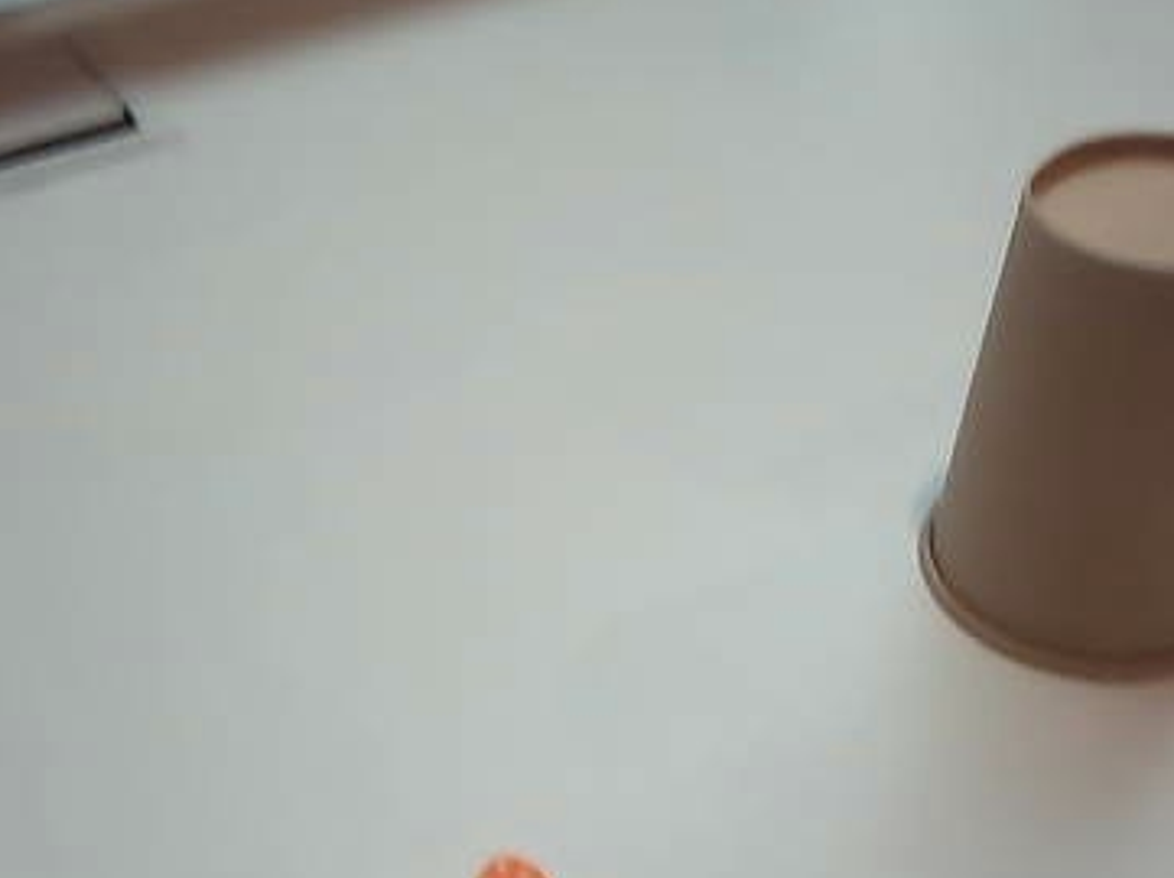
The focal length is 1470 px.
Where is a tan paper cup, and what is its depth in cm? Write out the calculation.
Pixel: (1097, 515)
Opposite edges: (1070, 671), (1157, 135)
Span in pixels = √((1157 − 1070)² + (671 − 135)²) = 543 px
Actual span ≈ 11.1 cm
Depth = focal length × actual span ÷ span in pixels = 1470 × 11.1 ÷ 543 = 30.0 cm
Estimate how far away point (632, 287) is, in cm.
43.7
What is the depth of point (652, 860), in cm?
28.3
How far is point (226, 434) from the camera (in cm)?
39.0
